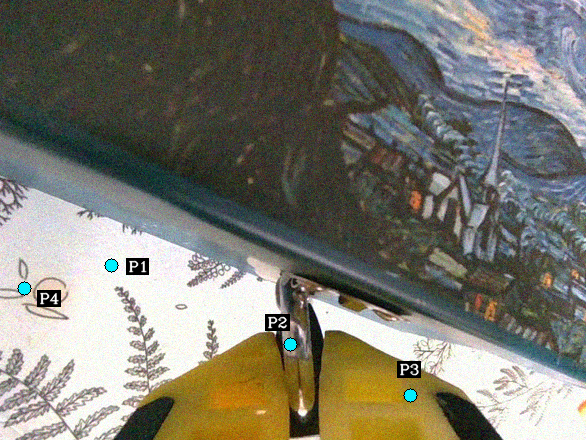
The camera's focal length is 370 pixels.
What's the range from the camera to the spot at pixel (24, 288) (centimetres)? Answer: 9.2 cm.
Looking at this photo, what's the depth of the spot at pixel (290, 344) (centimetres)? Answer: 7.3 cm.
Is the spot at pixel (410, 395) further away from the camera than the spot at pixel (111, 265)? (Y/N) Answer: N.
